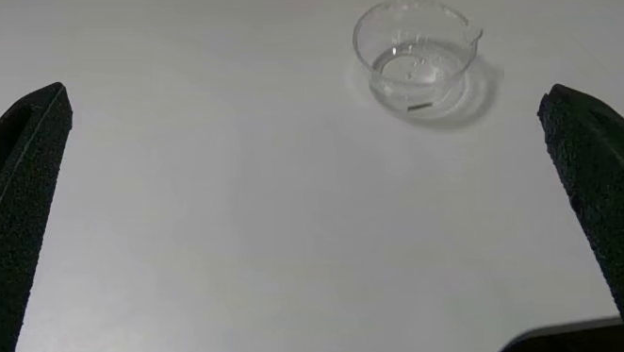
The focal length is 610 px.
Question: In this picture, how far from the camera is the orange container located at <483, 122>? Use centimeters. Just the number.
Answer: orange container not found

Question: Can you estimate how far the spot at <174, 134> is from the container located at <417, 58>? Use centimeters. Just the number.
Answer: 19.3

